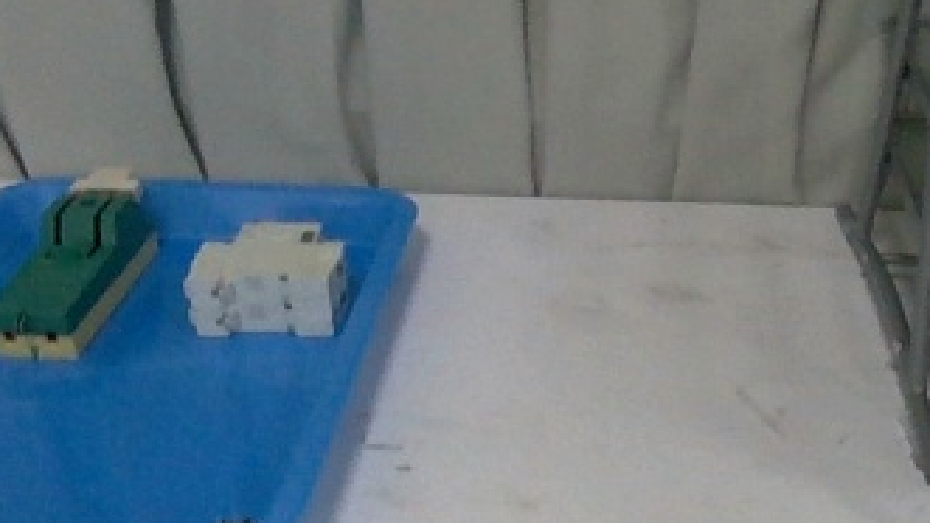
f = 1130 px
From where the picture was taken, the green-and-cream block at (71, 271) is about 58.8cm away.
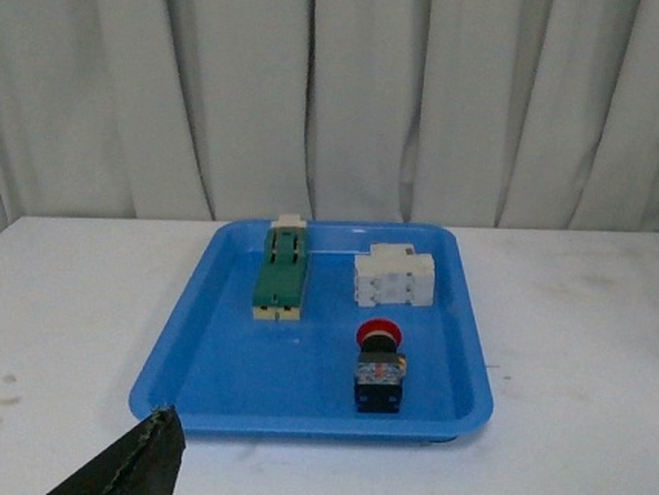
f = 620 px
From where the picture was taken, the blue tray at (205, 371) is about 50.6cm away.
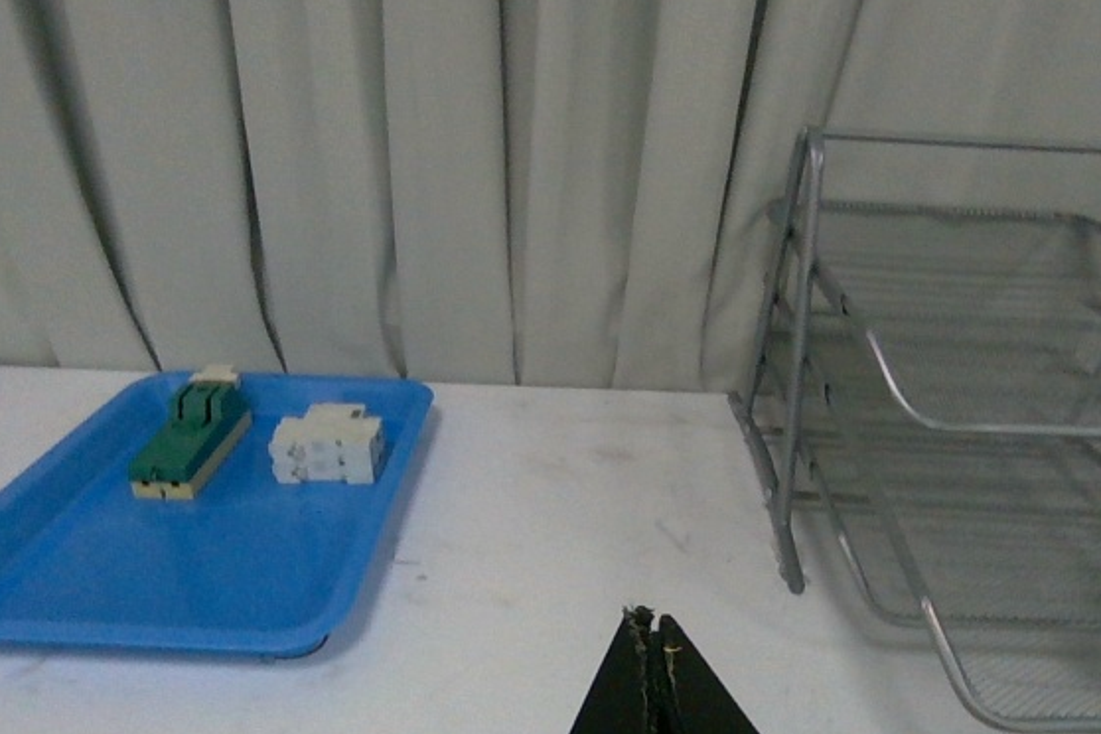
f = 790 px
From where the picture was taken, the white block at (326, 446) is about 57.9cm away.
